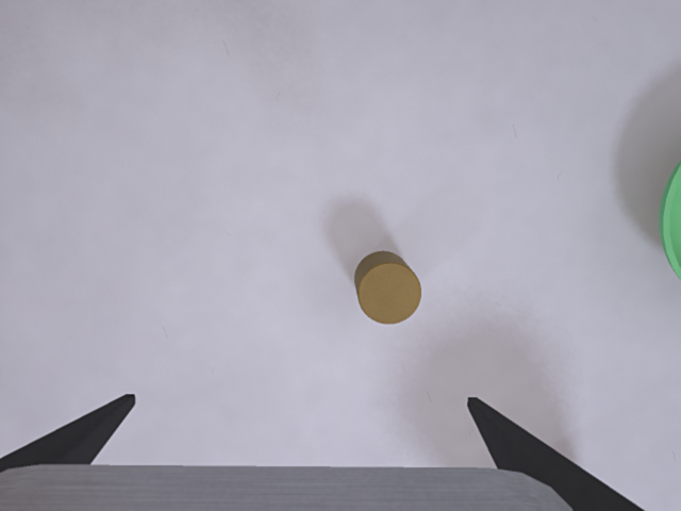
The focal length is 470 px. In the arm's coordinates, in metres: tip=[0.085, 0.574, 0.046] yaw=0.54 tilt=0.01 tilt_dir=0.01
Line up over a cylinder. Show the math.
Cylinder: at (386, 287)
Where the gripper would land: (314, 304)
Error right in the image ≈ 0.035 m
Error up in the image ≈ 0.018 m
Image right, in the arm's axes = (cos(yaw), sin(yaw)) = (cos(0.54), sin(0.54)) = (0.858, 0.514)
Image up, in the arm's axes = (-sin(yaw), cos(yaw)) = (-0.514, 0.858)
Move = error right * image right + error up * image up = 0.035 * (0.858, 0.514) + 0.018 * (-0.514, 0.858) = (0.021, 0.033) m
Target = tip + move = (0.085, 0.574) + (0.021, 0.033) = (0.106, 0.607) m
Distance to move = sqrt(0.021^2 + 0.033^2) = 0.039 m
Lined up already (within 0.02 m)? 0.039 >= 0.02, so no
